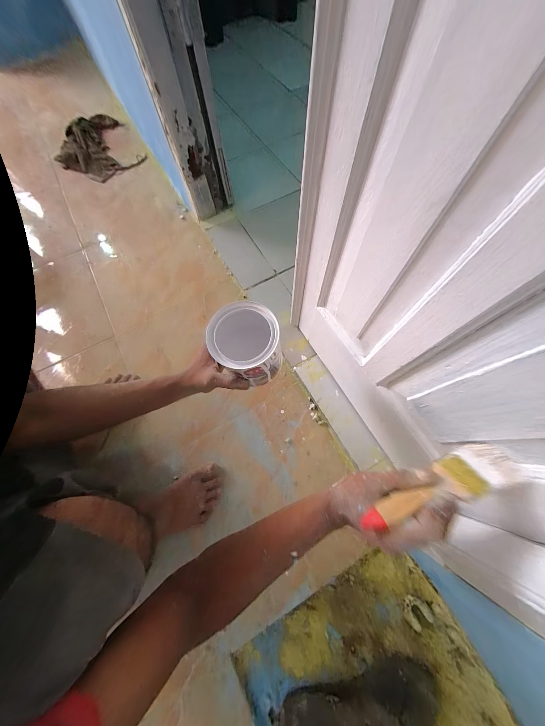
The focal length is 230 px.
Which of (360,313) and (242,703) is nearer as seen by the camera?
(360,313)

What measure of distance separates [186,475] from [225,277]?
0.60 meters

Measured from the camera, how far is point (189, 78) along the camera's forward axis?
58.5cm

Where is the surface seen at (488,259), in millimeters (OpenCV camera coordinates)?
(167, -80, 178)

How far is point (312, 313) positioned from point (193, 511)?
0.52m

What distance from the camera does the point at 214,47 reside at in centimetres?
157.6

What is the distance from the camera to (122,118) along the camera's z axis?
1165 mm

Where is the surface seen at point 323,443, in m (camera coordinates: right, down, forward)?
(0.127, 0.200, 0.573)

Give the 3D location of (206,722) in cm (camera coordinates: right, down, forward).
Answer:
(-12.0, 65.7, 42.1)

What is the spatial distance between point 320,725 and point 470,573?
422 mm

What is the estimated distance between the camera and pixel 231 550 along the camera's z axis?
32.3cm

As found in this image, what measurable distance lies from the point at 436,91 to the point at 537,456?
32.8cm

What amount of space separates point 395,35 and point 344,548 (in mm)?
735

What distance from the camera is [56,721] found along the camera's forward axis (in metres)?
0.15

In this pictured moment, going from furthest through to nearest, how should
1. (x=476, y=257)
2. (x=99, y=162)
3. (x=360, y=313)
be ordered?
(x=99, y=162), (x=360, y=313), (x=476, y=257)

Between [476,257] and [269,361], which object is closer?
[476,257]

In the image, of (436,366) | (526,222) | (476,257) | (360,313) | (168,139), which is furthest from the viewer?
(168,139)

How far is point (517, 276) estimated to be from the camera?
166mm

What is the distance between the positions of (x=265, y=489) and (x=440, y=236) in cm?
55.6

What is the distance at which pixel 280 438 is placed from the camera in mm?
586

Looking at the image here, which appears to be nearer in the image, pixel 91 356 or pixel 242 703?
pixel 242 703

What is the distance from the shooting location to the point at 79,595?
15.2cm

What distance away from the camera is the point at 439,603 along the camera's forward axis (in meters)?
0.47
